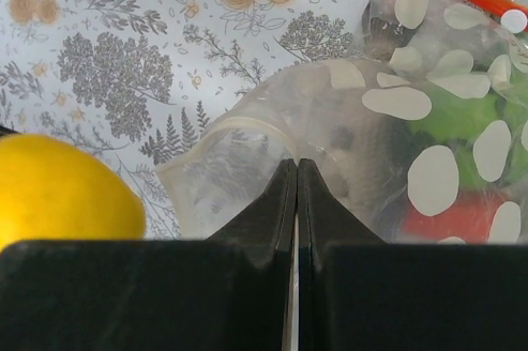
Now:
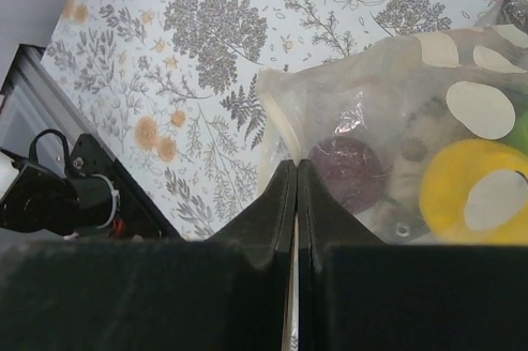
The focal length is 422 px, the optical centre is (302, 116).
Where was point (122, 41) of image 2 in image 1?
[17, 99]
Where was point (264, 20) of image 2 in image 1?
[166, 58]
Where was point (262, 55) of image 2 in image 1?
[173, 94]
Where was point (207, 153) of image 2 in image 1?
hidden
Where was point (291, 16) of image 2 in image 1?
[194, 50]
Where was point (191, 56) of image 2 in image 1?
[97, 105]
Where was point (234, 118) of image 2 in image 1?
[157, 164]
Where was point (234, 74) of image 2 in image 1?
[147, 118]
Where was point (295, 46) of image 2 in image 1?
[204, 81]
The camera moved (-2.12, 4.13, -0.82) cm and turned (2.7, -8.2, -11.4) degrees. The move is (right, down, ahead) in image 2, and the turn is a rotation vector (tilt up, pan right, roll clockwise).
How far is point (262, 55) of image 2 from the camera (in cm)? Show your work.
Match in image 1: (173, 94)
Lens distortion: small
Corrected for the turn = (173, 94) rotated by (-2.7, 8.2, 11.4) degrees = (241, 96)
Shift in y = 96 − 55 = 41 px
Pixels from centre = 96 − 116 = -20 px
Depth = (focal length × move down − pixels from centre × move ahead) ÷ shift = (422 × 4.13 − (-20) × (-0.82)) ÷ 41 = (1742.86 − 16.4) ÷ 41 = 1726.46 ÷ 41 = 42.1 cm
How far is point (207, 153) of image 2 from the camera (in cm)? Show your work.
Match in image 1: hidden, so can't triangulate
Depth by eye ≈ 45.2 cm
